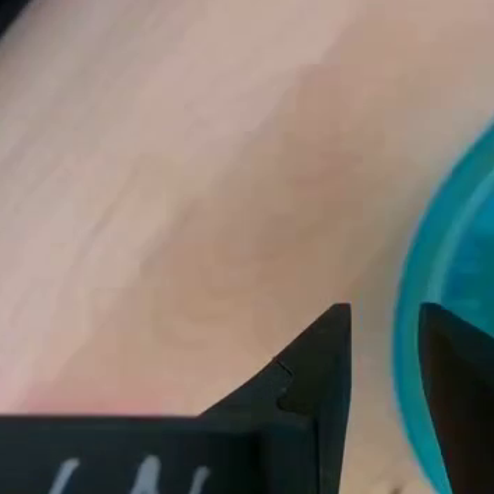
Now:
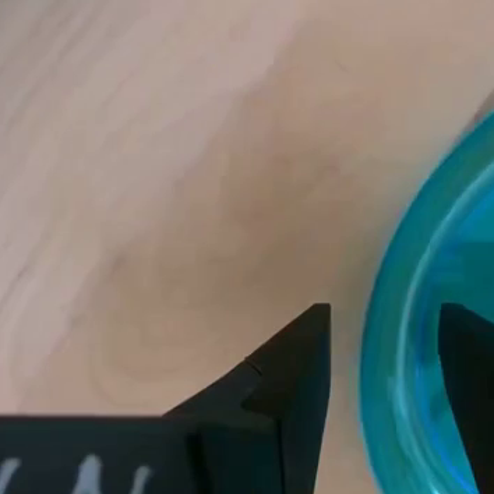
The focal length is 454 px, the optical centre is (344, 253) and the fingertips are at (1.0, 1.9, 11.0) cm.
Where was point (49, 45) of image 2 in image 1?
[127, 37]
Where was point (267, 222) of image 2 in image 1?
[306, 201]
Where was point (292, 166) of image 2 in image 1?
[330, 152]
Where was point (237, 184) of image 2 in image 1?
[282, 166]
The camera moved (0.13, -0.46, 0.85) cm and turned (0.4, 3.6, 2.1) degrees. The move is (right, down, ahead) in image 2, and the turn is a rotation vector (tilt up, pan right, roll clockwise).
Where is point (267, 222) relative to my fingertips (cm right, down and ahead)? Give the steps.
Same point in image 1: (306, 201)
Lens distortion: small
Without the rotation = (306, 201) rotated by (-0.4, -3.6, -2.1) degrees = (275, 206)
Parallax in y = 206 - 222 = -16 px
Pixels from centre = 206 - 253 = -47 px
Depth = (focal length * move down - pixels from centre * move ahead) / parallax = (454 * (-0.46) - (-47) * 0.85) / (-16) = (-208.84 - (-39.95)) / (-16) = -168.89 / (-16) = 10.6 cm
Right of the camera = (x - centre x) * depth / focal length = (267 - 344) * 10.6 / 454 = -1.8 cm
Down from the camera = (y - centre y) * depth / focal length = (222 - 253) * 10.6 / 454 = -0.7 cm
From the fingertips = (right, down, depth) - fingertips = (-1.8, -0.7, 10.6) - (1.0, 1.9, 11.0) = (-2.8, -2.6, -0.4) cm
Between the fingers? no
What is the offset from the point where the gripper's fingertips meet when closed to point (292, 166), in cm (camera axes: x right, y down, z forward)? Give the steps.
Same point in image 1: (330, 152)
Lens distortion: small, but there's too little parallax to triangulate reliably
Estimated depth ≈ 10.5 cm
Right of the camera = (x - centre x) * depth / focal length = (292 - 344) * 10.5 / 454 = -1.2 cm
Down from the camera = (y - centre y) * depth / focal length = (166 - 253) * 10.5 / 454 = -2.0 cm
From the fingertips = (right, down, depth) - fingertips = (-1.2, -2.0, 10.5) - (1.0, 1.9, 11.0) = (-2.2, -3.9, -0.5) cm
Between the fingers? no
